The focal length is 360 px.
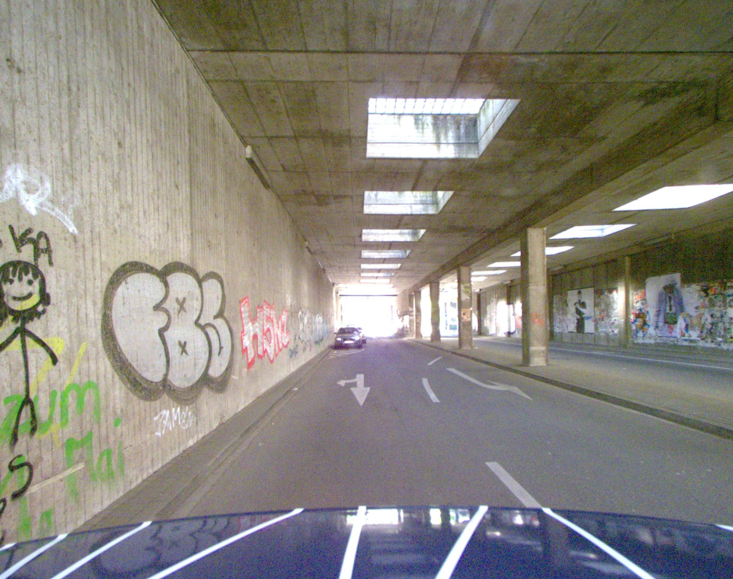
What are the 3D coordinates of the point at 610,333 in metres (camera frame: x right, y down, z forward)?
(13.04, 2.42, 19.18)

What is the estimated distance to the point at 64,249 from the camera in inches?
104

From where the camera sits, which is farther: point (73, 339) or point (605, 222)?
point (605, 222)

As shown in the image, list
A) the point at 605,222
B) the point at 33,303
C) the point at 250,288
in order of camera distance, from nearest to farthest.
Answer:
the point at 33,303 < the point at 250,288 < the point at 605,222

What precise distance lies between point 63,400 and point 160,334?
4.38ft

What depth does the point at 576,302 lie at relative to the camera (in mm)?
22299

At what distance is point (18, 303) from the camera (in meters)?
2.22

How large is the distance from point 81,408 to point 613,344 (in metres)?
22.3

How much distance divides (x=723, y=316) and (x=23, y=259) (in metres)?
18.9

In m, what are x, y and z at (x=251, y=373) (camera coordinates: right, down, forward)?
(-2.26, 1.65, 6.87)

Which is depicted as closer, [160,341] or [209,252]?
[160,341]

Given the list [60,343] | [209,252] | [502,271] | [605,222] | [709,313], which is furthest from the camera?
[502,271]

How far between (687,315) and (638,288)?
113 inches

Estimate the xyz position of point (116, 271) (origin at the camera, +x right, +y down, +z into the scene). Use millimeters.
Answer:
(-2222, -147, 3196)

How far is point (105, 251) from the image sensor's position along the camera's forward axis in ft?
10.0

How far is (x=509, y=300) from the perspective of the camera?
1260 inches

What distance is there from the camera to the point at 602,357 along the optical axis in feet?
48.8

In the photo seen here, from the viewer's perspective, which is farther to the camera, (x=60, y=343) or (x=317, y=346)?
(x=317, y=346)

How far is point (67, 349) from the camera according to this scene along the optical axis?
8.43 feet

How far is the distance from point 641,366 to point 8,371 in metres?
15.2

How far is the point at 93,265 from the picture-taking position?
9.53 feet

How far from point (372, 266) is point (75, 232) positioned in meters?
20.1

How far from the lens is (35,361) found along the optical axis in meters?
2.30
